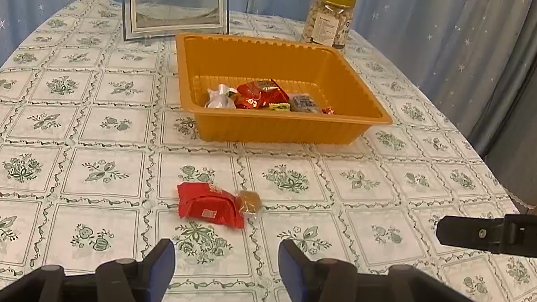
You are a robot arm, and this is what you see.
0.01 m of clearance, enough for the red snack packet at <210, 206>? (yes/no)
no
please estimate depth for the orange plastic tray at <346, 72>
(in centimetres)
Close to 49.0 cm.
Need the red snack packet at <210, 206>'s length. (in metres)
It's about 0.059 m long.
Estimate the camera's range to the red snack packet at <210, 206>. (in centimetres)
About 30.9 cm from the camera.
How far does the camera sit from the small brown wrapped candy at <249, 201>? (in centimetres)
About 32.8 cm.
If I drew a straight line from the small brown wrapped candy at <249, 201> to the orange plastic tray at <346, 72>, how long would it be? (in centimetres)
Close to 29.1 cm.
